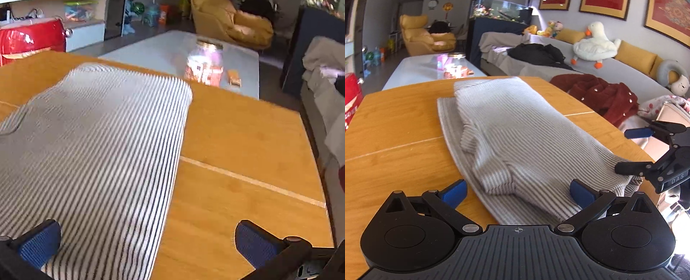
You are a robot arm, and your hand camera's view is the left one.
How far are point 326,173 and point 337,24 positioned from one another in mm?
1609

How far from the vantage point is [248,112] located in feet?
1.458

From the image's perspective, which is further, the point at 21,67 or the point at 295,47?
the point at 295,47

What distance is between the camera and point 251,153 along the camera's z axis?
1.103ft

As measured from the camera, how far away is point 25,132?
9.50 inches

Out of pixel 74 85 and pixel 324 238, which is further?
pixel 74 85

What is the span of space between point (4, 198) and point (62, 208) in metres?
0.049

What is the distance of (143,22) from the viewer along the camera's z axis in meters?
4.121

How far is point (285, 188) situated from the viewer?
28.8 cm

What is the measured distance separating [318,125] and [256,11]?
8.550 feet

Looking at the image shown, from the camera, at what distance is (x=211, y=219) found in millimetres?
230

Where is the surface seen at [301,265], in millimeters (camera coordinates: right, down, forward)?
(43, 40, 73)

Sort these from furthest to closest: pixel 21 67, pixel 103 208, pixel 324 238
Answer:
pixel 21 67, pixel 324 238, pixel 103 208

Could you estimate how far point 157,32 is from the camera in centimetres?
374.2

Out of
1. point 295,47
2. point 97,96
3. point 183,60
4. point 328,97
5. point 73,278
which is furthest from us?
point 295,47

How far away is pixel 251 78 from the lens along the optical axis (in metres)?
1.075

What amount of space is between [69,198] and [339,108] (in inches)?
54.65

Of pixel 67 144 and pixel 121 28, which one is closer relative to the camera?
pixel 67 144

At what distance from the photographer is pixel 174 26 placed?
4542 millimetres

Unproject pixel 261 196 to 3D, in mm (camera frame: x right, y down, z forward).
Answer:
(94, 58, 270)

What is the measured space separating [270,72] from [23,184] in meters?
3.196

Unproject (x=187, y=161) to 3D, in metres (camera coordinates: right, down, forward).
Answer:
(0.017, 0.023, 0.297)

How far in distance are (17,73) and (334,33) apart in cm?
250.8
